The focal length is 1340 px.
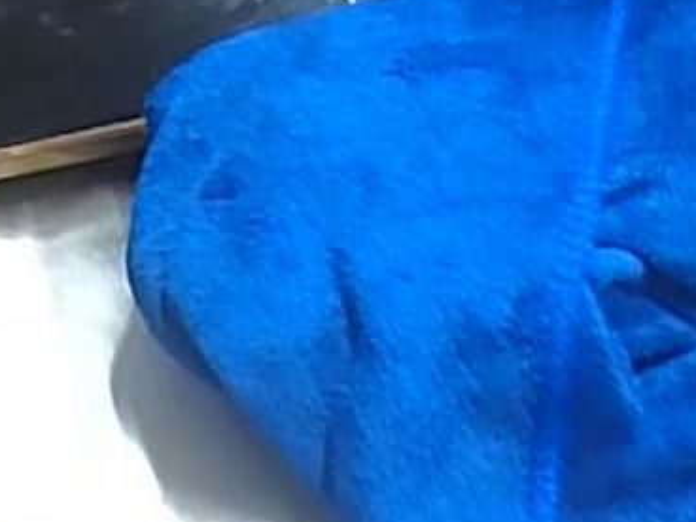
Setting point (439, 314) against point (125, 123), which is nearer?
point (439, 314)

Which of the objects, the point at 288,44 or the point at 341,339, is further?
the point at 288,44

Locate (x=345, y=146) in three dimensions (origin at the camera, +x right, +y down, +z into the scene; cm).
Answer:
(-0.1, -2.1, 25.3)

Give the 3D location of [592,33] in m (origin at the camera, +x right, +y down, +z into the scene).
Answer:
(0.050, -0.047, 0.283)

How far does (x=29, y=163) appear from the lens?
29.3cm

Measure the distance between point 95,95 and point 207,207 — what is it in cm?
5.4

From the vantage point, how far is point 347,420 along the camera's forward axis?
0.241 metres

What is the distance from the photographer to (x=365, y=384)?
23.7 centimetres

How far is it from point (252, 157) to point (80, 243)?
5.9 cm

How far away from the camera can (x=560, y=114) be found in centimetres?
26.1

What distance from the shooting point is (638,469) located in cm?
25.3

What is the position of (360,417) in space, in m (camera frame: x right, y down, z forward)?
(0.002, 0.028, 0.239)

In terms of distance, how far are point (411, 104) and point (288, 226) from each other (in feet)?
0.114

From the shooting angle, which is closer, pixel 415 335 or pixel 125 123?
pixel 415 335

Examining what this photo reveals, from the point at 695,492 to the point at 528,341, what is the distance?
0.050m

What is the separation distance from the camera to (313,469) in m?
0.248

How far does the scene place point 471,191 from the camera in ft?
0.811

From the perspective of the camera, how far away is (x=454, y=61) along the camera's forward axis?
0.268 m

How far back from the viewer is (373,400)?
0.237 metres

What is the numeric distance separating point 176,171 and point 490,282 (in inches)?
2.67

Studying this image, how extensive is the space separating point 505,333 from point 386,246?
26mm
